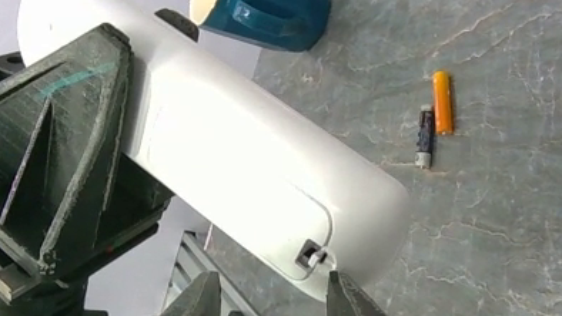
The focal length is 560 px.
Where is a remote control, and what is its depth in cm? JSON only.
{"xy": [240, 150], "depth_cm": 15.0}
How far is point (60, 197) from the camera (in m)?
0.186
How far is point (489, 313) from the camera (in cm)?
30.7
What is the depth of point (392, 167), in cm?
40.1
